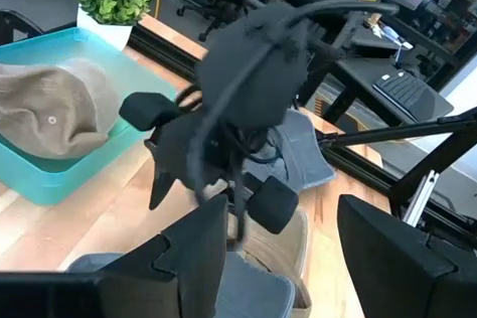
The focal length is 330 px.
Depth-wise, along the approach, the tan cap seen at (19, 106) lies in front of the fingers by 22.9 cm.
Relative to the gripper, the tan cap seen at (19, 106) is on the left.
